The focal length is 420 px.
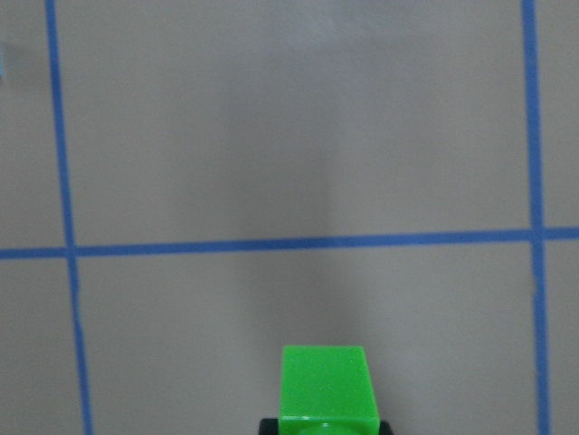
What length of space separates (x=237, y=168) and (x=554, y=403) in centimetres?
32.5

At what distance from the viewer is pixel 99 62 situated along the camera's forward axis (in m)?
0.371

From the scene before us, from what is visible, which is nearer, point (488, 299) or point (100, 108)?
point (488, 299)

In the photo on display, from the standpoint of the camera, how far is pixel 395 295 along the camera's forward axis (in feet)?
1.145

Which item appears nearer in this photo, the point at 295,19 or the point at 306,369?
the point at 306,369

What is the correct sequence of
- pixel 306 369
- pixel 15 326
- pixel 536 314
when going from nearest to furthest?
pixel 306 369 → pixel 536 314 → pixel 15 326

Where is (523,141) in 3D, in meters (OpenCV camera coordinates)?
(0.183, -0.058, 0.328)

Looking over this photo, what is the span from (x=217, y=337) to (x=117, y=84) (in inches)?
9.49

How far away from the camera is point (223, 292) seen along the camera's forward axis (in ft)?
1.210

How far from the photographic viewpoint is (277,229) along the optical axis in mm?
359

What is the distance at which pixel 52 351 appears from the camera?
1.296 feet

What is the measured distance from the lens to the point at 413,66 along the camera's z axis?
0.336 meters

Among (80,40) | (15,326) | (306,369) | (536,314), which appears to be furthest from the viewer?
(15,326)

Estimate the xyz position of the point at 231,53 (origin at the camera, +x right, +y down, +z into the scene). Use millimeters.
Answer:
(-50, -138, 355)

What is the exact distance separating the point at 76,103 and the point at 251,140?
0.164 m

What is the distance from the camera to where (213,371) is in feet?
1.230

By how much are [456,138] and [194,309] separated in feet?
0.869

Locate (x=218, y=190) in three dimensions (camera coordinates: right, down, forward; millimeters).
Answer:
(-63, -22, 364)

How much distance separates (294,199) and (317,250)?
0.155 ft

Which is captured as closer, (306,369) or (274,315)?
(306,369)

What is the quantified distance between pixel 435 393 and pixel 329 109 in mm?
253

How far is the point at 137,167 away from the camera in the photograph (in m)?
0.372

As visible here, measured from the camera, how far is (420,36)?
334mm
